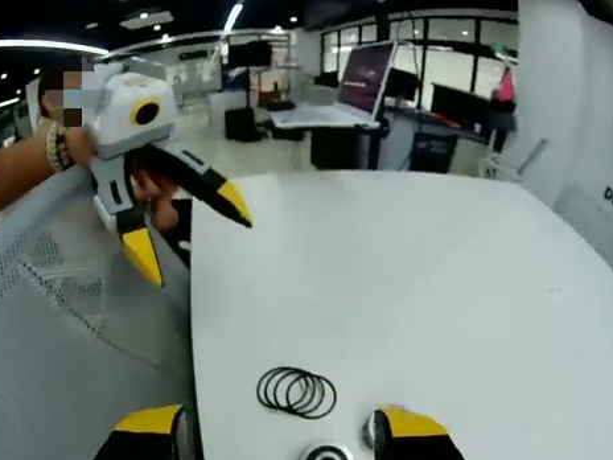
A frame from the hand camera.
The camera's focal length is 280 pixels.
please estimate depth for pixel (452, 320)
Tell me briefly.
The depth of pixel (452, 320) is 0.295 m.
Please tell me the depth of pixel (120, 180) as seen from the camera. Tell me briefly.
In camera coordinates, pixel (120, 180) has a depth of 0.196 m.
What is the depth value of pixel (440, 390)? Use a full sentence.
The distance from the camera to pixel (440, 390) comes out to 0.216 m.
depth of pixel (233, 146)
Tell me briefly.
The depth of pixel (233, 146) is 3.451 m.
